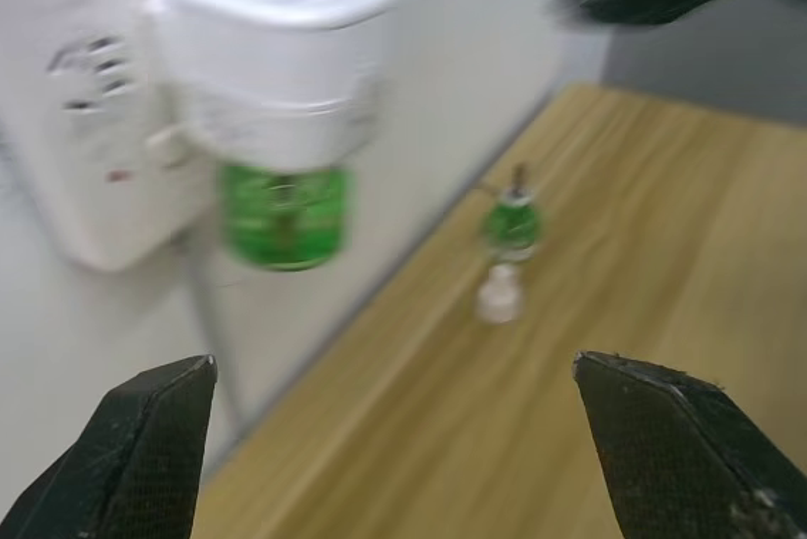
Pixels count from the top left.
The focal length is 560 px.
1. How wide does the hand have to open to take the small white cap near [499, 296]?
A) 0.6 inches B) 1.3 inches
B
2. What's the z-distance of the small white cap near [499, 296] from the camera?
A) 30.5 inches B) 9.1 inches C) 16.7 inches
C
